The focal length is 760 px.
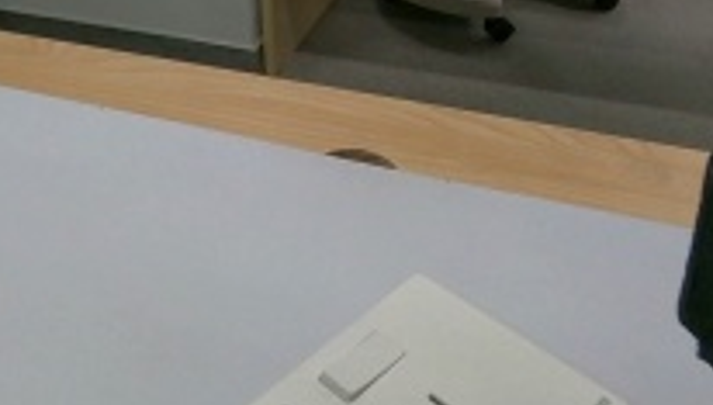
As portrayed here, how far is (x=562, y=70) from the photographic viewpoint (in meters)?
1.716

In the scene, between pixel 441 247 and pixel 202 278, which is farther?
pixel 441 247

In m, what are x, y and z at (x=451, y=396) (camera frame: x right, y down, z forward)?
(0.029, 0.061, 0.251)

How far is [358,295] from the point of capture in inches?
12.42

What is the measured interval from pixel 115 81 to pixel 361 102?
164 mm

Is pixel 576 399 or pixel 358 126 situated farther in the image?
pixel 358 126

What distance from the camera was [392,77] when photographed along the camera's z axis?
1675 mm

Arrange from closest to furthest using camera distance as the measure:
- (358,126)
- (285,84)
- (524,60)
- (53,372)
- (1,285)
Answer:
(53,372) → (1,285) → (358,126) → (285,84) → (524,60)

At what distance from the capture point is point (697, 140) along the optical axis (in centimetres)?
152.3

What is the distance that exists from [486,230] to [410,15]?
1652 millimetres

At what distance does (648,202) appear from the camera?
1.322 feet

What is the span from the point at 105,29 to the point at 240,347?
1.506 meters

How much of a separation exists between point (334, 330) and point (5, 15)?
165.8 cm

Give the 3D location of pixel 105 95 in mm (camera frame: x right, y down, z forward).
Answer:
(-163, -69, 470)

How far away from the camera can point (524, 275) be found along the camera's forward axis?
32.9 cm

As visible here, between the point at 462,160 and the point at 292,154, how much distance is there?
3.84 inches

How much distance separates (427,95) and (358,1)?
0.490 m

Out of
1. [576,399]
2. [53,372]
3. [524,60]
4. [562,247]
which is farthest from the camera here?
[524,60]

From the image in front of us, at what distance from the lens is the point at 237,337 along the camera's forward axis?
296mm

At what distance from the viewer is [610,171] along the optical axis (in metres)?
0.422

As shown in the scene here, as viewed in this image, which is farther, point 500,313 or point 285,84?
point 285,84

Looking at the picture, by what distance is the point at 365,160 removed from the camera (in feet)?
1.393

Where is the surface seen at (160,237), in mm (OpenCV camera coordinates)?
(-89, 16, 339)
